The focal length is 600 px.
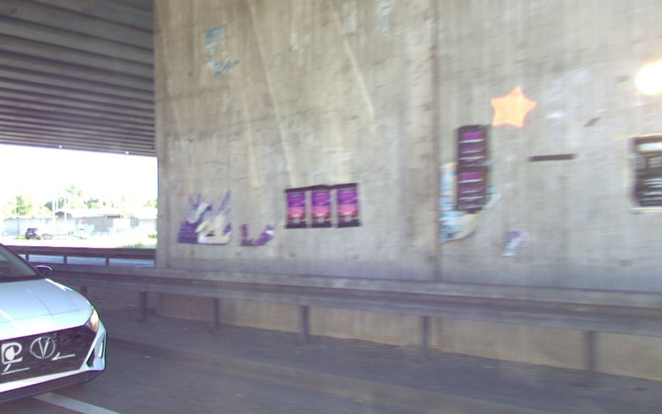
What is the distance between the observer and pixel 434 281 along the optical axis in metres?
5.26

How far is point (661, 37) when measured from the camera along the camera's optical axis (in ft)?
17.5

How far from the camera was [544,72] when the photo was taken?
573 centimetres

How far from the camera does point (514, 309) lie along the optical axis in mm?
4942

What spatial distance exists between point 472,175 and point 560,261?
3.55ft

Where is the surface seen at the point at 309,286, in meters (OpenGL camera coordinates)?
(-0.22, -0.77, -6.04)

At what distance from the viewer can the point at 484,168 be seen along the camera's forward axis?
6041 mm

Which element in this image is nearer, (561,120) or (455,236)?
(561,120)

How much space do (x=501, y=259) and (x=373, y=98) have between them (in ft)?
6.80

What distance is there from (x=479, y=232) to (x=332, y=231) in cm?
159

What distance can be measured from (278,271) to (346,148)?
5.41 ft

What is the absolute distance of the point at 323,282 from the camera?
5.81 metres

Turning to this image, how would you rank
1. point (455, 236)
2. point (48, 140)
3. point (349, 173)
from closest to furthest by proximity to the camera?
point (455, 236), point (349, 173), point (48, 140)

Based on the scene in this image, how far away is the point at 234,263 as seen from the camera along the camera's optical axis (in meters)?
7.55

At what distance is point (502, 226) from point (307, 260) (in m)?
2.17

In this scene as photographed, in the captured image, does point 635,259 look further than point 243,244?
No

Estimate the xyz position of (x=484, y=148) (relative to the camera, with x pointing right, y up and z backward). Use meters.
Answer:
(1.42, 0.54, -6.03)

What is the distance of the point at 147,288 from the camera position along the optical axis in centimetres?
716

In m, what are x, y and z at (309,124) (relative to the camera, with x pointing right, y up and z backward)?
(-0.26, 0.93, -7.03)

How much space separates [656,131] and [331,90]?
307 centimetres

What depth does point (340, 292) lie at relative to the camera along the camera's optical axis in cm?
575

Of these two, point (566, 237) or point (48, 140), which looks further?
point (48, 140)

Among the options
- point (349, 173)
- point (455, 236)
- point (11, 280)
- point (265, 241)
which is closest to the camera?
point (11, 280)
